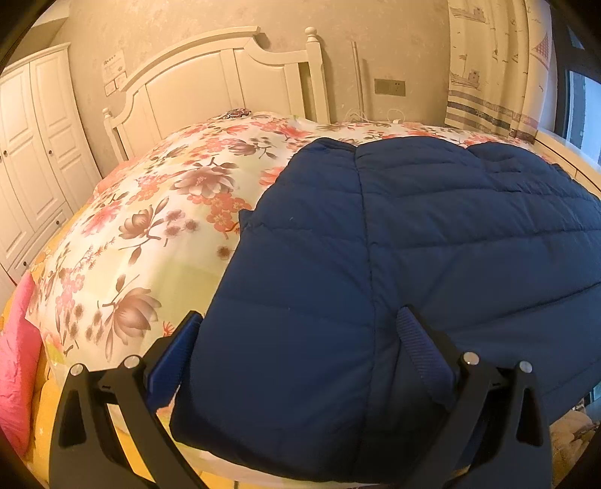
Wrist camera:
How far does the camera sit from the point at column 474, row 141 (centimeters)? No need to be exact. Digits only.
38
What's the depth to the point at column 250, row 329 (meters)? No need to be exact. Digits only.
0.10
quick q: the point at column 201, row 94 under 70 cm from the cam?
No
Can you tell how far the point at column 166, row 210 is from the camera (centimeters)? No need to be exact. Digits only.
22
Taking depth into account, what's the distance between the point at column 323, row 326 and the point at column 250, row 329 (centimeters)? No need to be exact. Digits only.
3
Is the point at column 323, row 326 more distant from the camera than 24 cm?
No
